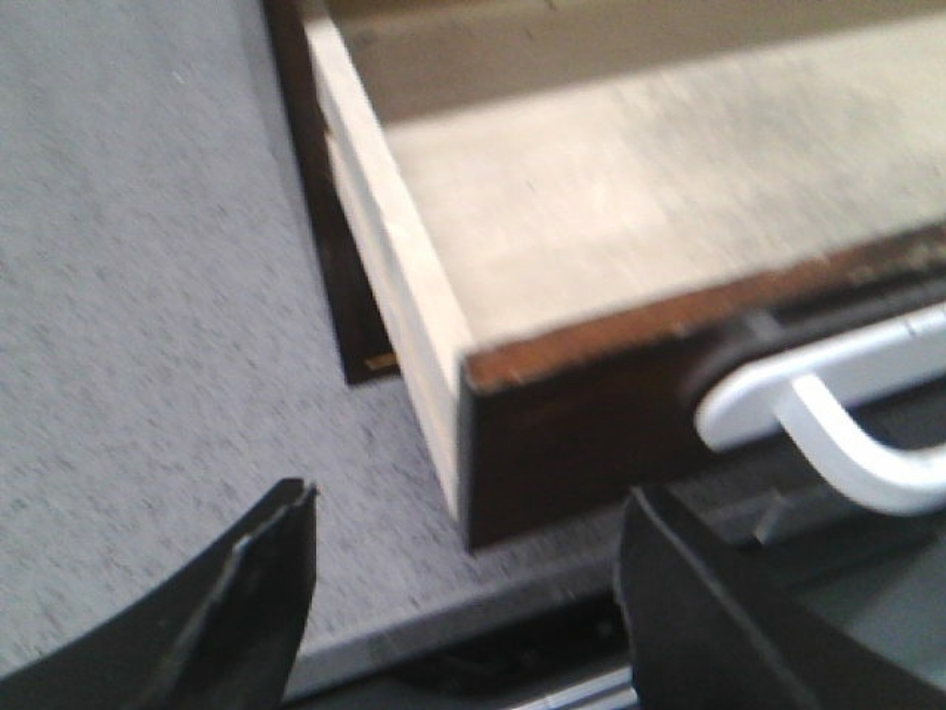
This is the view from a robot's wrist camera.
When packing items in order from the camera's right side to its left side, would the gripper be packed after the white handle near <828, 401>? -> Yes
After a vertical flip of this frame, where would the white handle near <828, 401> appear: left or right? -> Right
